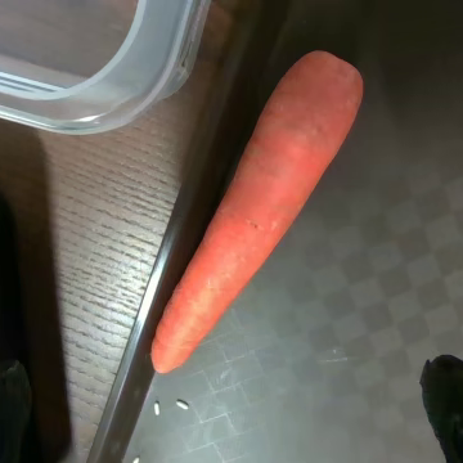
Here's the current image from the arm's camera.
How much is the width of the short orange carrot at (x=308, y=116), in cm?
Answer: about 2.4 centimeters
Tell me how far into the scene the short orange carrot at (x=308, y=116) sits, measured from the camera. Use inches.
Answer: about 5.3 inches
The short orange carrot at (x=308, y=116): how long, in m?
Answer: about 0.135 meters
